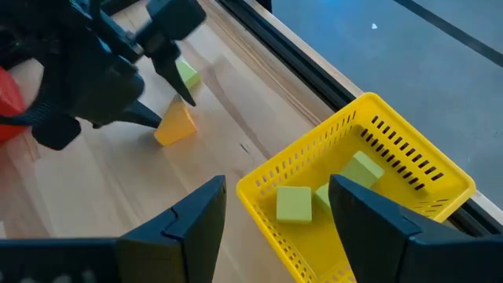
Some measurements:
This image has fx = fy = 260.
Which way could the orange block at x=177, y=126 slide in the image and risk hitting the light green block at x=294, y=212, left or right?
Right.
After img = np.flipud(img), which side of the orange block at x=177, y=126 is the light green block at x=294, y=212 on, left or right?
Right.
